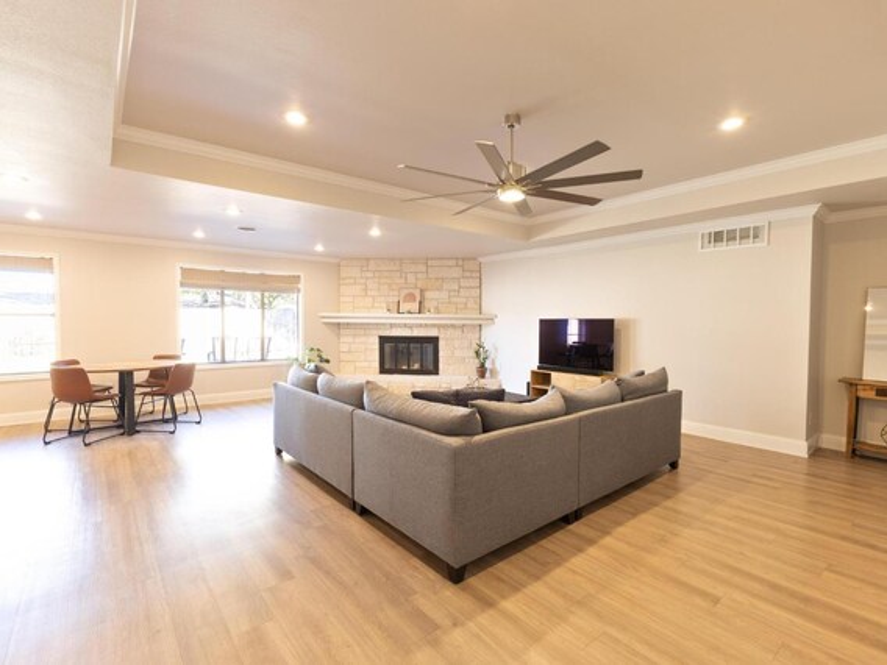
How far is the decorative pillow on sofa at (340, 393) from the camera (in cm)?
336.5
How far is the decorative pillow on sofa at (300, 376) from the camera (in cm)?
397.5
